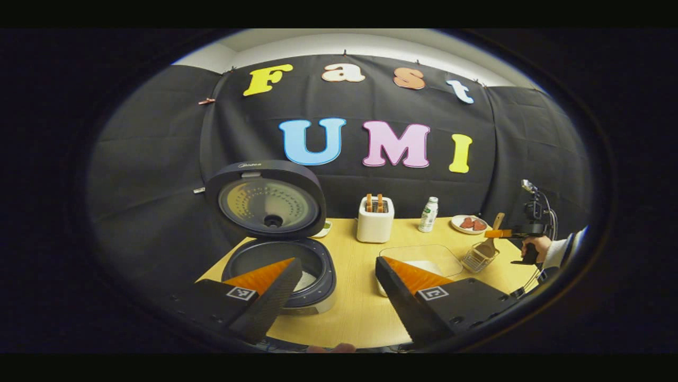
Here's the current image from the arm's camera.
direct distance the surface at (x=482, y=184)–the surface at (x=384, y=221) - 75 centimetres.
the surface at (x=202, y=231) depth (from camera) - 81 centimetres.
the surface at (x=283, y=100) depth (from camera) - 71 centimetres.
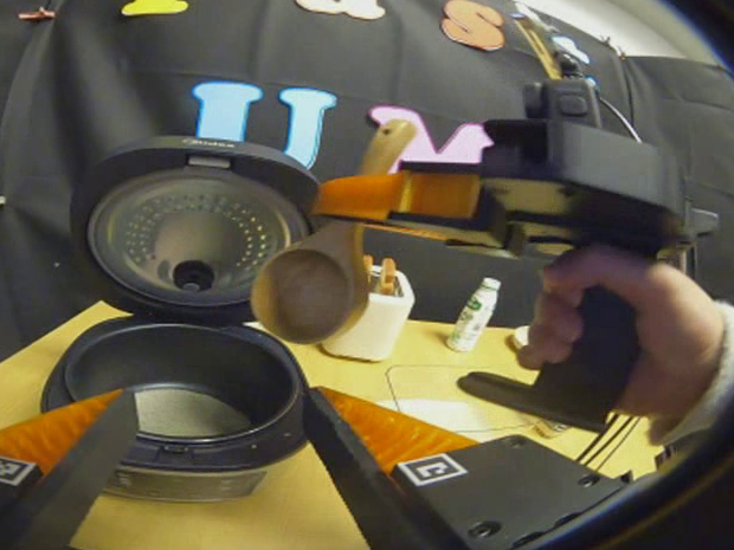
direct distance the surface at (x=282, y=143)–the surface at (x=298, y=8) - 40 centimetres.
the surface at (x=302, y=476) depth (from camera) - 36 centimetres.
the surface at (x=185, y=358) depth (from camera) - 40 centimetres.
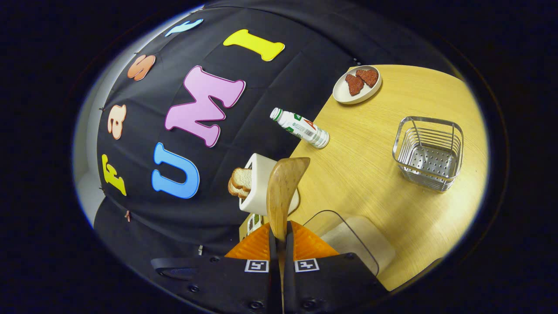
direct distance the surface at (x=192, y=216)–the surface at (x=182, y=223) - 11 centimetres.
the surface at (x=305, y=126) depth (from camera) - 37 centimetres.
the surface at (x=369, y=122) depth (from camera) - 29 centimetres.
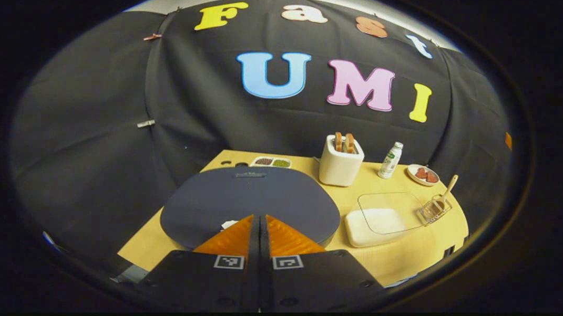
direct distance the surface at (x=193, y=120)–the surface at (x=358, y=73) - 90 centimetres.
the surface at (x=189, y=108) depth (from camera) - 76 centimetres.
the surface at (x=286, y=93) depth (from camera) - 73 centimetres.
